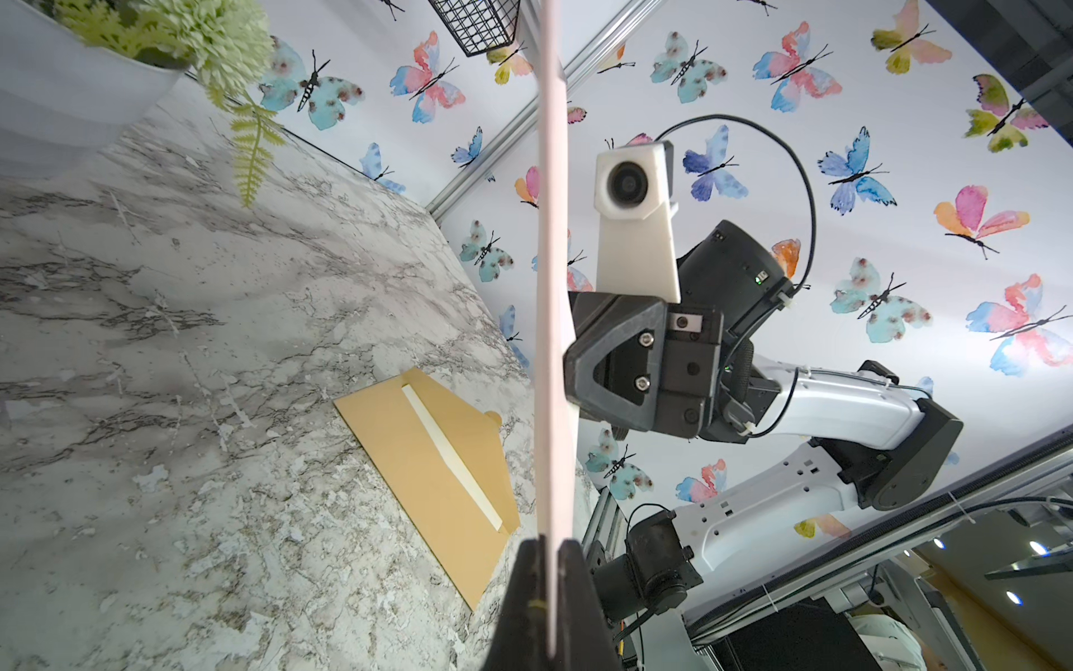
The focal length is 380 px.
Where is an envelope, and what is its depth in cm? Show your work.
Pixel: (430, 441)
Endpoints: (394, 377), (506, 544)
Apparent size = √((506 − 394)² + (544 − 377)²) = 201 px
Actual size ≈ 22.1 cm
Distance from the camera = focal length × actual size / apparent size = 380 × 22.1 / 201 = 41.8 cm
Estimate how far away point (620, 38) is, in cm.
77.1
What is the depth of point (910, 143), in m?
0.624
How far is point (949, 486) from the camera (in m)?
0.617
